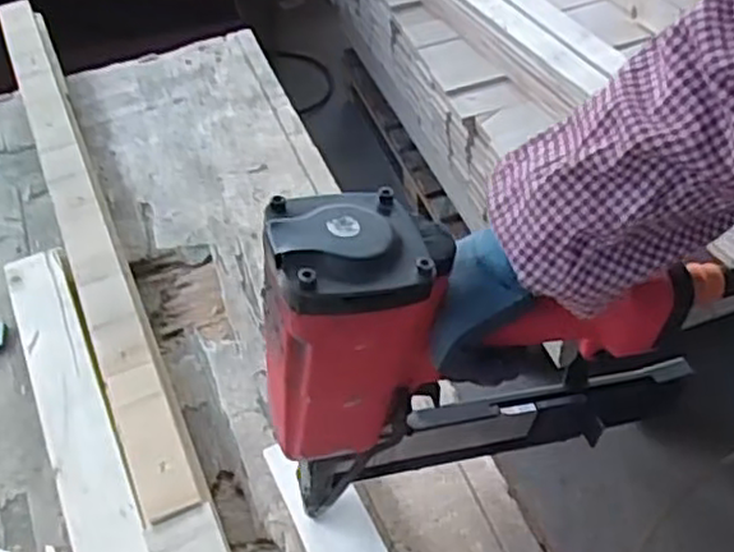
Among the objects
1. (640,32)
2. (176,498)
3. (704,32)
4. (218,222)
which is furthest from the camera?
(640,32)

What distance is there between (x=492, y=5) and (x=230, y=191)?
69.1cm

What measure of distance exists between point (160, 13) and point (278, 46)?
377mm

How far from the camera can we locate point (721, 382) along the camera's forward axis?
1.305 m

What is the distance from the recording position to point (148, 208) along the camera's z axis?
2.703 ft

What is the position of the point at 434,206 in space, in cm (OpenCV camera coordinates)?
(13.1, -13.2, 157.9)

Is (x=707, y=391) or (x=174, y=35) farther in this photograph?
(x=174, y=35)

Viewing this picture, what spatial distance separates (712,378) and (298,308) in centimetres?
111.7

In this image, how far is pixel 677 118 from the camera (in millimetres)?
358

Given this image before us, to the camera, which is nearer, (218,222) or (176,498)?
(176,498)

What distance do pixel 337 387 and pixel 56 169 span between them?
52.4cm

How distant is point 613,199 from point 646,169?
0.020 metres

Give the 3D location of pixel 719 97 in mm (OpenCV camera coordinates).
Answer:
(148, -74, 346)

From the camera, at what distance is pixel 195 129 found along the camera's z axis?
0.909 metres

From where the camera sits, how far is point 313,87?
2.017 m

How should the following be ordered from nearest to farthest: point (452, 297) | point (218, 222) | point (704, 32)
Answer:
point (704, 32)
point (452, 297)
point (218, 222)

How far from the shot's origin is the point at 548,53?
1.239 metres

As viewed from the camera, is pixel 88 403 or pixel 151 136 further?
pixel 151 136

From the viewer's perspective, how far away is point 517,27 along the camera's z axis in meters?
1.260

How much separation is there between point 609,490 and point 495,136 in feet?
1.883

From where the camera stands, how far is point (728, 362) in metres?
1.298

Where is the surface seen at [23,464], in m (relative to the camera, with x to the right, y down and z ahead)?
(-0.271, 0.149, 0.636)

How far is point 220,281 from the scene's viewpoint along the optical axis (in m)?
0.754
